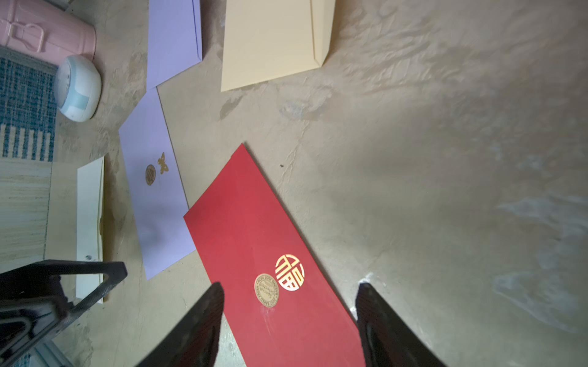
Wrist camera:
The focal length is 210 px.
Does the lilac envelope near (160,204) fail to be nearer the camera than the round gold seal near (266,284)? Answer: Yes
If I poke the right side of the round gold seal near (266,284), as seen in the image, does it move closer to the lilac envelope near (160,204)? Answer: Yes
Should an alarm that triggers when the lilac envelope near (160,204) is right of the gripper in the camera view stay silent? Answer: Yes
